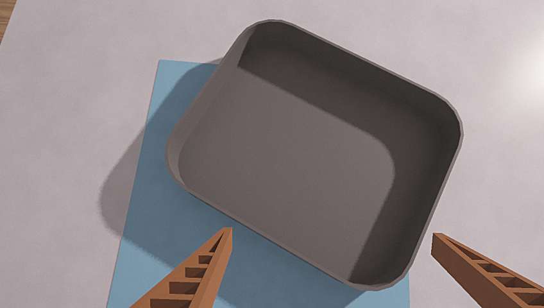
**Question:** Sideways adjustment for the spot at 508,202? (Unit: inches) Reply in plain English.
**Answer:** Roughly 8.8 inches to the right for the spot at 508,202.

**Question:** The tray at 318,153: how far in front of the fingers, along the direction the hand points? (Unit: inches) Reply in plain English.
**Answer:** About 8.9 inches.

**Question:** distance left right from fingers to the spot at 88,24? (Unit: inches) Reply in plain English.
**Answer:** From here, 10.5 inches to the left.

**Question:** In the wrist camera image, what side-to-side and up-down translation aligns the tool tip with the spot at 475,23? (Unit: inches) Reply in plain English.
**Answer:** Shift 8.9 inches to the right and 6.3 inches up.

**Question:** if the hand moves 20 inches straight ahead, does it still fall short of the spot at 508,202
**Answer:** No

